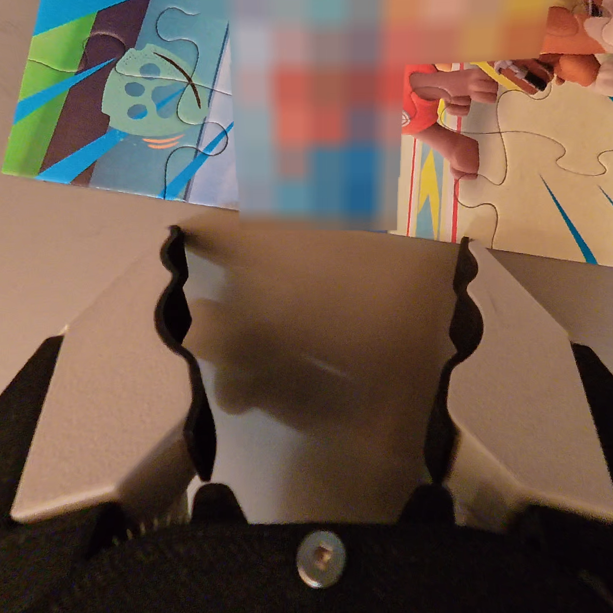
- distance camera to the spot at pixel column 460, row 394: 7.6 centimeters
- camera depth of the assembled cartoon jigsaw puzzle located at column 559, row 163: 14.7 centimeters
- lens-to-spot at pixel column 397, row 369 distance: 14.9 centimeters
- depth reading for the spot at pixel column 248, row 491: 14.9 centimeters
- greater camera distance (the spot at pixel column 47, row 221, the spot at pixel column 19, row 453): The spot at pixel column 47, row 221
